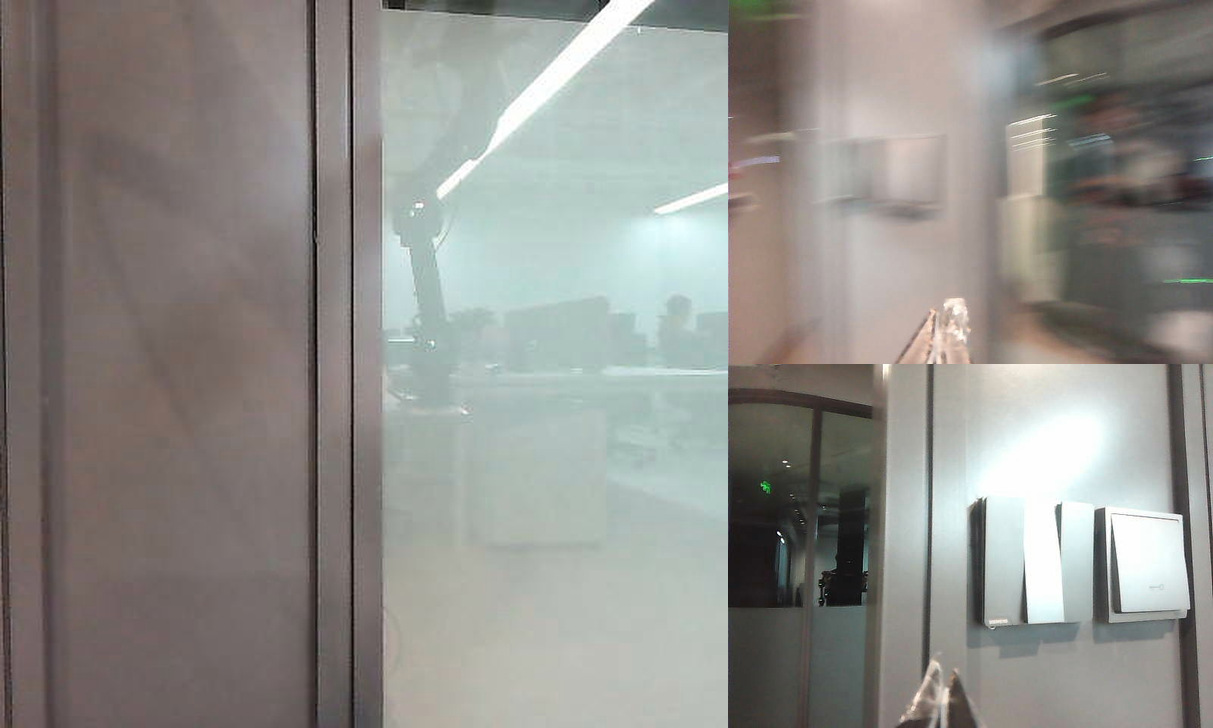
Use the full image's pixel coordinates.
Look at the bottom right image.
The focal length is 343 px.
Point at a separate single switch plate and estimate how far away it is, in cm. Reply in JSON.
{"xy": [1145, 564], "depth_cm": 27.4}
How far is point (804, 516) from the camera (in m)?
2.390
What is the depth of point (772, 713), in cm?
210.2
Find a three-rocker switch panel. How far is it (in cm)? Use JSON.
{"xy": [1038, 562], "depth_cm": 23.7}
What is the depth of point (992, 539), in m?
0.224
